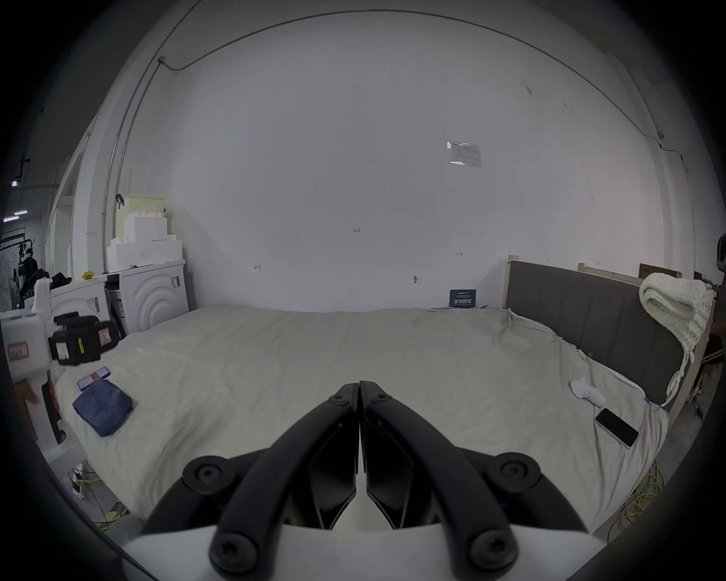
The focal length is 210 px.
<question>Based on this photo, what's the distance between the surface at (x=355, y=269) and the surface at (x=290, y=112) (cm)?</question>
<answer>Looks like 115.7 centimeters.</answer>
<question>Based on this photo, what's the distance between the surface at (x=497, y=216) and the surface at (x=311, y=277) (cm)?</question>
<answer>Looks like 121.1 centimeters.</answer>
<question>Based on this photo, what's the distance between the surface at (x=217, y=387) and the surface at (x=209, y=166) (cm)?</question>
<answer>Looks like 154.0 centimeters.</answer>
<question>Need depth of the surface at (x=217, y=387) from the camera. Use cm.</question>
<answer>Roughly 47.1 centimeters from the viewpoint.</answer>
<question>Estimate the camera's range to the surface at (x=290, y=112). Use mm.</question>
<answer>About 1045 millimeters from the camera.</answer>
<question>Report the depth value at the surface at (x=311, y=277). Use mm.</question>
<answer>Around 1261 millimeters.</answer>
